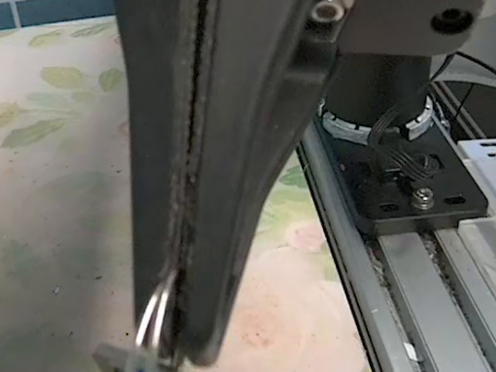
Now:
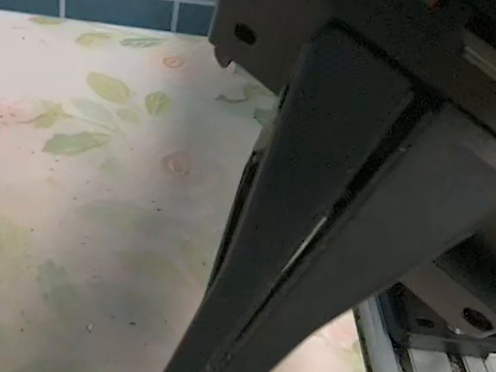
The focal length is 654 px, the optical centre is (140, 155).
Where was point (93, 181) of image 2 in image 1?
[52, 161]
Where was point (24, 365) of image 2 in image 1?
out of view
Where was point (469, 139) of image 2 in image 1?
moved
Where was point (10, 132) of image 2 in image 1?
out of view
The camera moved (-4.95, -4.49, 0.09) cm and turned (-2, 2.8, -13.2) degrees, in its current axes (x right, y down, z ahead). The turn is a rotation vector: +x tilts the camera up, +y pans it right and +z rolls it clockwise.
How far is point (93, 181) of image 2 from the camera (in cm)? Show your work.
Same point in image 1: (52, 161)
Lens distortion: small
Without the rotation = (52, 161) rotated by (2, -2.8, 13.2) degrees = (23, 114)
Disparity in x = 23 - 93 = -70 px
Pixels from centre = 23 - 140 = -117 px
Depth = (focal length × move right - pixels from centre × move ahead) / disparity = (654 × (-4.95) - (-117) × 0.09) / (-70) = (-3237.3 - (-10.53)) / (-70) = -3226.77 / (-70) = 46.1 cm
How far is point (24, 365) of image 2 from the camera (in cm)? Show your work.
Same point in image 1: out of view, so can't triangulate
Depth by eye ≈ 33.7 cm
